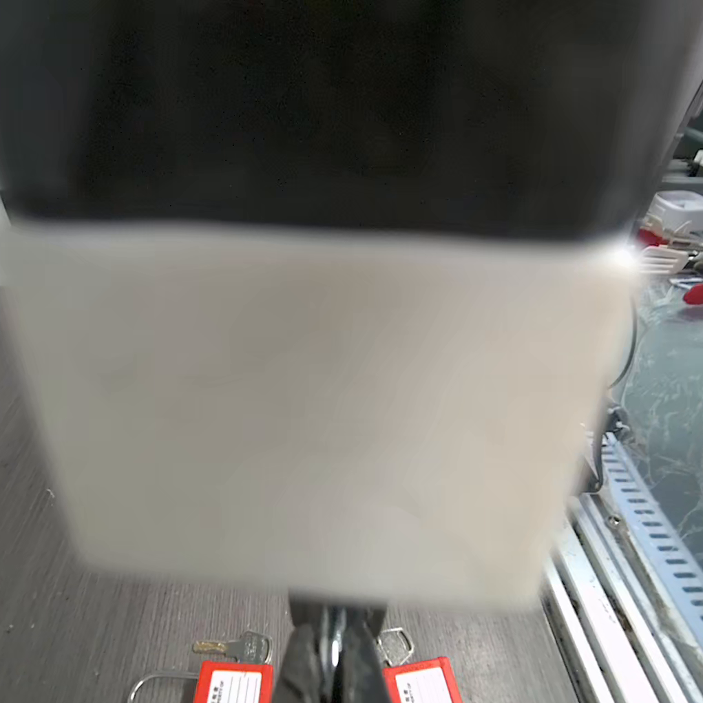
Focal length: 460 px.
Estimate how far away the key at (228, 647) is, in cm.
30.9
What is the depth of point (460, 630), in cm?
32.9
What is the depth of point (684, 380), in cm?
53.6
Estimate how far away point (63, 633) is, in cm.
31.7
